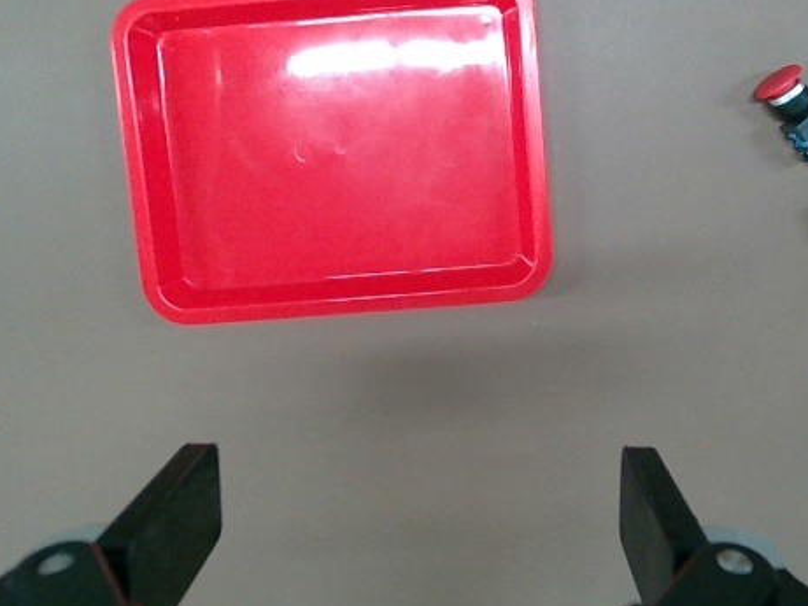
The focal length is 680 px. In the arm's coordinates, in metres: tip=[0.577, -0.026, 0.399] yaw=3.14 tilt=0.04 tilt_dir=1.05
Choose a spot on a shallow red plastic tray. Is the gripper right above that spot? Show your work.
Shallow red plastic tray: at (337, 139)
Spot straight below the gripper: (463, 217)
Offset right in the image ≈ -0.102 m
Offset up in the image ≈ 0.068 m
Image right, in the arm's axes = (cos(yaw), sin(yaw)) = (cos(3.14), sin(3.14)) = (-1.000, 0.002)
Image up, in the arm's axes = (-sin(yaw), cos(yaw)) = (-0.002, -1.000)
Move = offset right * image right + offset up * image up = -0.102 * (-1.000, 0.002) + 0.068 * (-0.002, -1.000) = (0.102, -0.068) m
New position = tip + move = (0.577, -0.026) + (0.102, -0.068) = (0.679, -0.094) m
Distance to move = sqrt(0.102^2 + (-0.068)^2) = 0.123 m
Lined up (within 0.02 m)? 0.123 >= 0.02, so no
